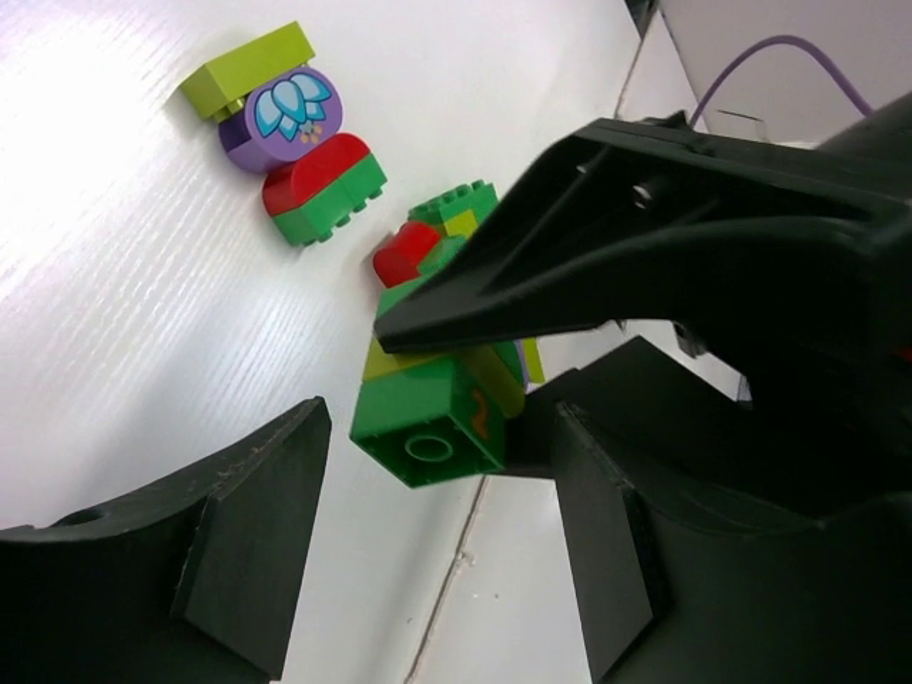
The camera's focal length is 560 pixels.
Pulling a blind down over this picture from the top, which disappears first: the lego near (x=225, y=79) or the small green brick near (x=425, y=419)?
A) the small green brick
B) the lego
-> B) the lego
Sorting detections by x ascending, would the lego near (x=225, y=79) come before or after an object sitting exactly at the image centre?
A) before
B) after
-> A) before
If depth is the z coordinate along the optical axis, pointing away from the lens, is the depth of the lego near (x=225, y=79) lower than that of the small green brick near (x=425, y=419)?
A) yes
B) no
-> B) no
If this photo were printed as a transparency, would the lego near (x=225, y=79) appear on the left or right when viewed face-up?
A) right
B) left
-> B) left
